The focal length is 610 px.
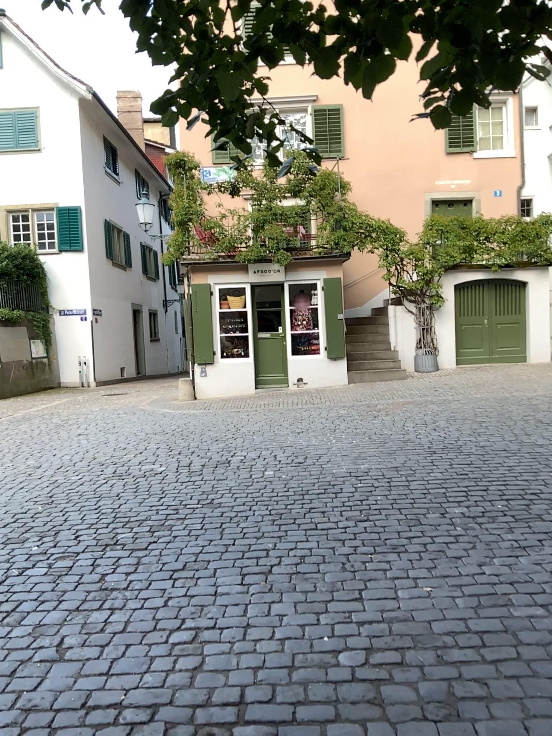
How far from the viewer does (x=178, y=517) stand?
489cm

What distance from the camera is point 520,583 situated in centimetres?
335

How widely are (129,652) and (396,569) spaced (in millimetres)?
1610

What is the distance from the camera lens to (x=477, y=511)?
449cm

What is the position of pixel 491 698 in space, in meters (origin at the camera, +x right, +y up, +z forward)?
(0.85, -1.31, 2.41)

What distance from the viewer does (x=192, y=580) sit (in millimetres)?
3658

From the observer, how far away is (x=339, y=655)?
277cm

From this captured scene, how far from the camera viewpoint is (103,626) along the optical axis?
315cm

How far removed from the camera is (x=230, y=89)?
2232mm

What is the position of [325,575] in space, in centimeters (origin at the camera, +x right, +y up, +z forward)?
(28, -124, 363)

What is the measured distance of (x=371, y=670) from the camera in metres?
2.65

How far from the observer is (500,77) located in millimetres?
2383

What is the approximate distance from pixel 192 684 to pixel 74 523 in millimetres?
2599

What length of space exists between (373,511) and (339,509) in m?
0.28

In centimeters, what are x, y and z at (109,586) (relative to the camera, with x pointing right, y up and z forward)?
(-100, -132, 364)
